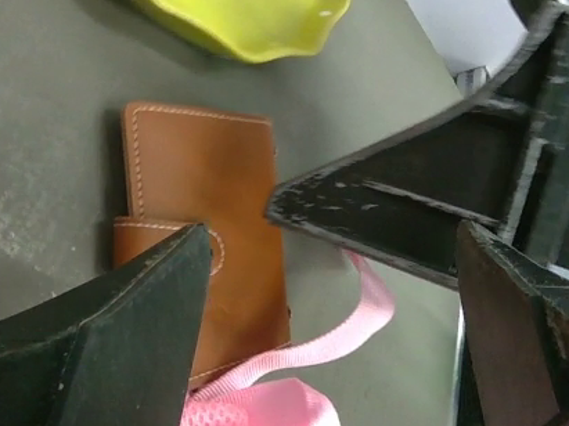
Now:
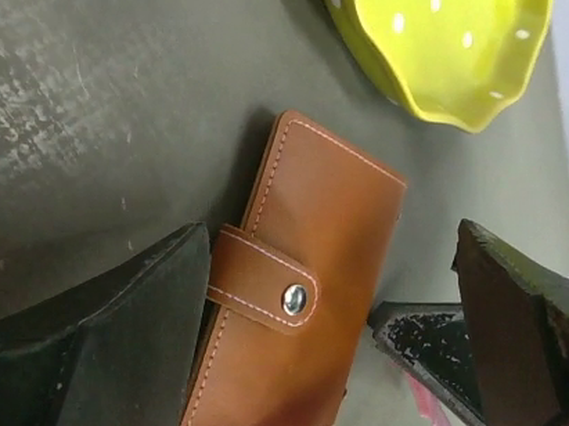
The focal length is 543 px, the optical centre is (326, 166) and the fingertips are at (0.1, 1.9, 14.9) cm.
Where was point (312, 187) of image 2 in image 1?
[180, 158]
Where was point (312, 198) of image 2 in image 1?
[185, 167]
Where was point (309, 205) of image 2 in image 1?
[185, 173]
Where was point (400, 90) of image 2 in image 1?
[225, 46]
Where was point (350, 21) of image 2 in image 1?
[151, 6]
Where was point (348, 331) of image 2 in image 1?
[269, 262]
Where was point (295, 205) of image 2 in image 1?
[172, 178]
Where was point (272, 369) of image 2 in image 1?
[210, 317]
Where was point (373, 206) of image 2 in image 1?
[246, 152]
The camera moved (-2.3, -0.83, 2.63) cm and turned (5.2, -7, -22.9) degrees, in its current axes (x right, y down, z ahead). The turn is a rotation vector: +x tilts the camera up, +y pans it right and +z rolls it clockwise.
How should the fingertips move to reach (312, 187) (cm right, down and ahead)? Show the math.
Match in image 1: (180, 158)
Lens distortion: small
Without the rotation = (180, 158) rotated by (-5.2, 7, 22.9) degrees = (252, 164)
Disparity in x = 252 − 312 = -60 px
Pixels from centre = 252 − 326 = -74 px
Depth = (focal length × move right − pixels from centre × move ahead) / disparity = (543 × (-2.3) − (-74) × 2.63) / (-60) = (-1248.9 − (-194.62)) / (-60) = -1054.28 / (-60) = 17.6 cm
Right of the camera = (x − centre x) × depth / focal length = (312 − 326) × 17.6 / 543 = -0.5 cm
Down from the camera = (y − centre y) × depth / focal length = (187 − 166) × 17.6 / 543 = 0.7 cm
Offset = (right, down, depth) − fingertips = (-0.5, 0.7, 17.6) − (0.1, 1.9, 14.9) = (-0.6, -1.2, 2.7) cm
Between the fingers? no
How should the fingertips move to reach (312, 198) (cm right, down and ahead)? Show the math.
Match in image 1: (185, 167)
Lens distortion: small
Without the rotation = (185, 167) rotated by (-5.2, 7, 22.9) degrees = (253, 174)
Disparity in x = 253 − 312 = -59 px
Pixels from centre = 253 − 326 = -73 px
Depth = (focal length × move right − pixels from centre × move ahead) / disparity = (543 × (-2.3) − (-73) × 2.63) / (-59) = (-1248.9 − (-191.99)) / (-59) = -1056.91 / (-59) = 17.9 cm
Right of the camera = (x − centre x) × depth / focal length = (312 − 326) × 17.9 / 543 = -0.5 cm
Down from the camera = (y − centre y) × depth / focal length = (198 − 166) × 17.9 / 543 = 1.1 cm
Offset = (right, down, depth) − fingertips = (-0.5, 1.1, 17.9) − (0.1, 1.9, 14.9) = (-0.6, -0.8, 3.0) cm
Between the fingers? no
